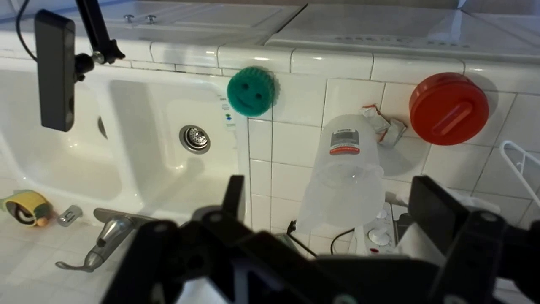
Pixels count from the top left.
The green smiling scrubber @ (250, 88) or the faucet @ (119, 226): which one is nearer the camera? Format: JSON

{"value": "green smiling scrubber"}

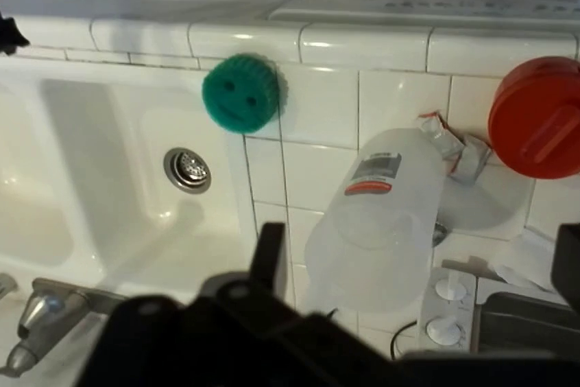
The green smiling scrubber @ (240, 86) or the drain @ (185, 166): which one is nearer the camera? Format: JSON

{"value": "green smiling scrubber"}

